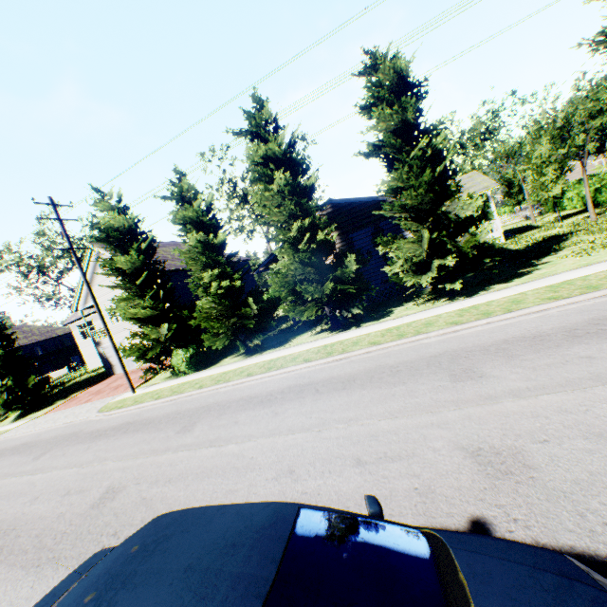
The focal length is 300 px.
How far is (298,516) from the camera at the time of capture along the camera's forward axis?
7.58ft

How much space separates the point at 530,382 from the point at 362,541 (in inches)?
195

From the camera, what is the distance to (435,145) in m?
11.6

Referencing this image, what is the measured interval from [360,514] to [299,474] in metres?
3.19

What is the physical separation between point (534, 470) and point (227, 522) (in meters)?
3.69

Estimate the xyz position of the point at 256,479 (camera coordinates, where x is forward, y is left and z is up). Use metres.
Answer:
(5.57, 0.86, -3.23)

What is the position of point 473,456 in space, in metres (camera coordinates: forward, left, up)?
(4.27, -2.39, -2.15)

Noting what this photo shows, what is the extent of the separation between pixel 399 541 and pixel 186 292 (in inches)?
1068

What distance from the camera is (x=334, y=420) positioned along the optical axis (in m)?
6.64

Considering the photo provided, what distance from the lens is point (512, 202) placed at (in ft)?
127

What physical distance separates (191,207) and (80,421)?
1273cm

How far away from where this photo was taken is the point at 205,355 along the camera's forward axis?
18781 mm

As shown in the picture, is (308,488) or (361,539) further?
(308,488)

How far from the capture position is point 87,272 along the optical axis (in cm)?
2684

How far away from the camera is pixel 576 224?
67.4 feet

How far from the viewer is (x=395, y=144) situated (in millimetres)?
12367

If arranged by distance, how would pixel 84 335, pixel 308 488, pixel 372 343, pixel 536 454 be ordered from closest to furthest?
1. pixel 536 454
2. pixel 308 488
3. pixel 372 343
4. pixel 84 335

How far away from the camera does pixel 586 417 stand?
421 centimetres

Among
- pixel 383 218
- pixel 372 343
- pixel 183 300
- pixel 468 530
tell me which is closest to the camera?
pixel 468 530

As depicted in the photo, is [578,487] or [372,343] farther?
[372,343]

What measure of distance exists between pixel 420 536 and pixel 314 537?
0.82 metres

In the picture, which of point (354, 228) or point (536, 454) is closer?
point (536, 454)

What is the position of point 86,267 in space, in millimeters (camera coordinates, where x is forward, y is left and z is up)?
(26234, 18733, 3074)
